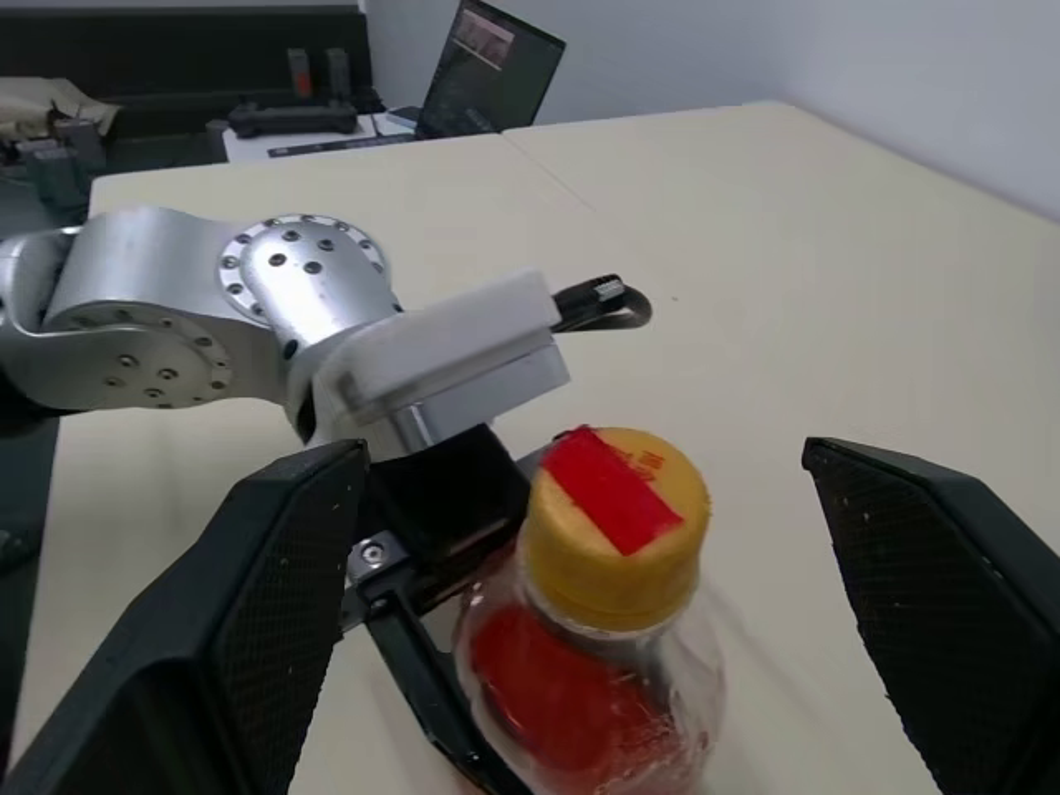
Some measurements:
> Depth estimate for the yellow-and-red cap at (616, 525), please. Measure in cm. A rough figure will do. Digits only.
10
> With the gripper opened to 1 cm, will the yellow-and-red cap at (616, 525) fit between the fingers? (yes/no)
No
